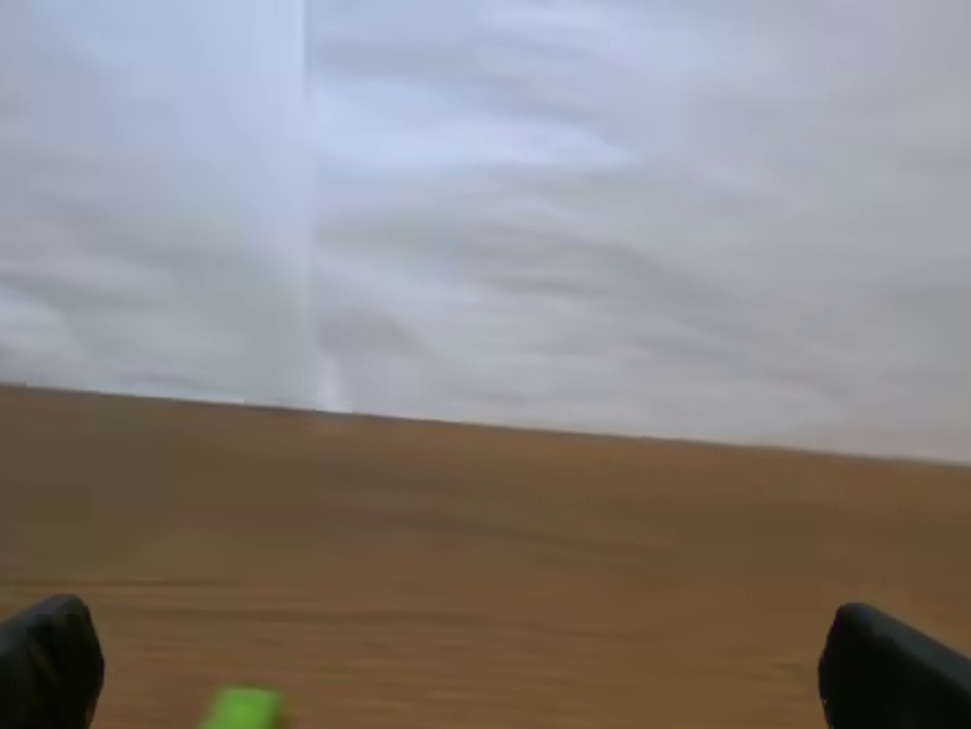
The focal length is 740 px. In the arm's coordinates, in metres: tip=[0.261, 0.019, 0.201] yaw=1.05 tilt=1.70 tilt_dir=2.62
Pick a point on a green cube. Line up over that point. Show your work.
Green cube: pixel (242, 723)
Where the gripper would land: below the image
Offset right in the image ≈ -0.092 m
Offset up in the image ≈ 0.169 m
Image right, in the arm's axes = (cos(yaw), sin(yaw)) = (cos(1.05), sin(1.05)) = (0.498, 0.867)
Image up, in the arm's axes = (-sin(yaw), cos(yaw)) = (-0.867, 0.498)
Move = offset right * image right + offset up * image up = -0.092 * (0.498, 0.867) + 0.169 * (-0.867, 0.498) = (-0.192, 0.004) m
Goal = tip + move = (0.261, 0.019) + (-0.192, 0.004) = (0.069, 0.023) m
Length of the move = sqrt((-0.192)^2 + 0.004^2) = 0.192 m
Lined up to begin with (within 0.02 m)? 0.192 >= 0.02, so no
